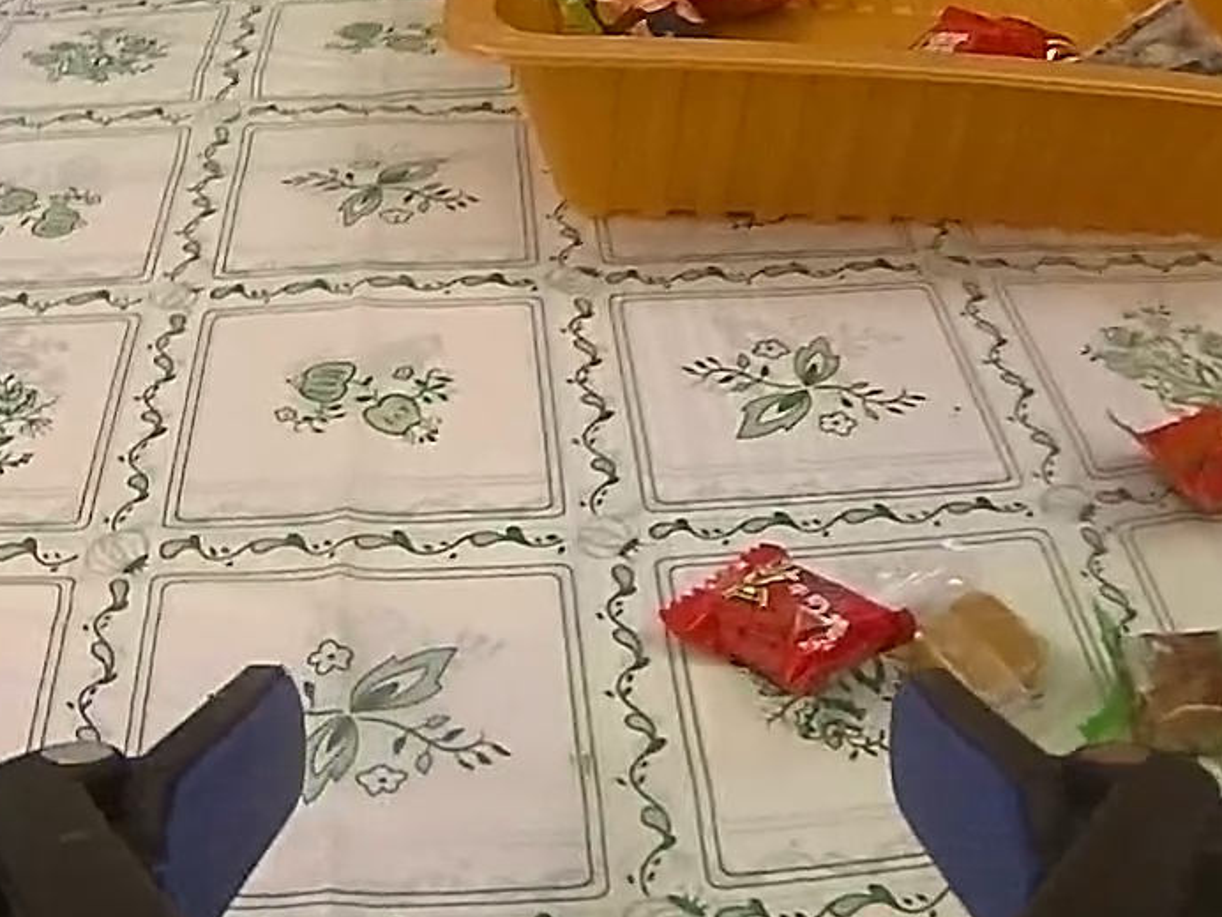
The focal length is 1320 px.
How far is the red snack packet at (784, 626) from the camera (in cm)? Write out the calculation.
Actual size ≈ 2.2 cm
Opposite edges: (759, 675), (813, 572)
Size in the image = √((813 − 759)² + (675 − 572)²) = 116 px
Distance from the camera = focal length × actual size ÷ size in the image = 1320 × 2.2 ÷ 116 = 25.0 cm
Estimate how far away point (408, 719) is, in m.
0.23
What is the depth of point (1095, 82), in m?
0.29
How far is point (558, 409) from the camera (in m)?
0.29
